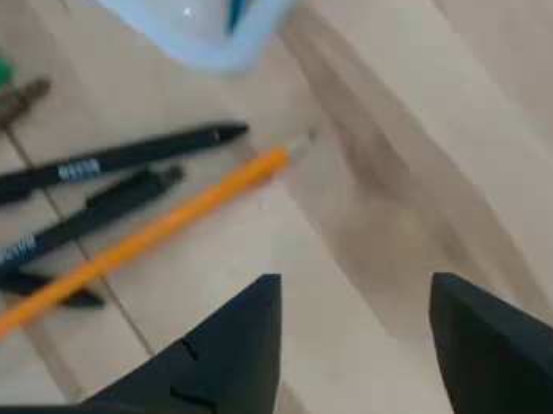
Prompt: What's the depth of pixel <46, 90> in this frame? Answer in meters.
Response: That's 0.232 m.

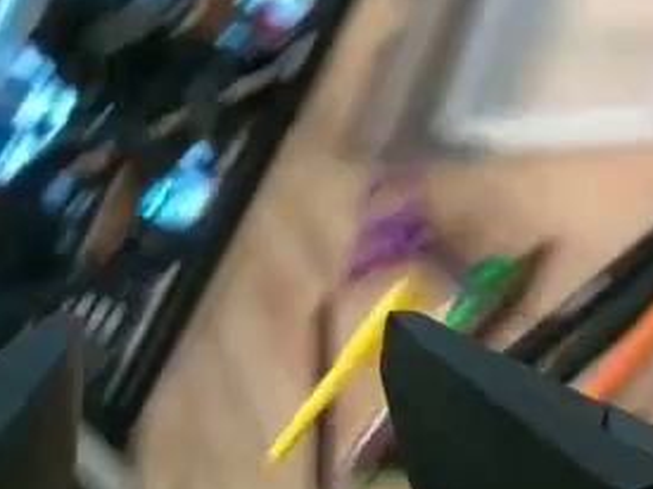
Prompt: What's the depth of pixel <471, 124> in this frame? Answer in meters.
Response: That's 0.388 m.

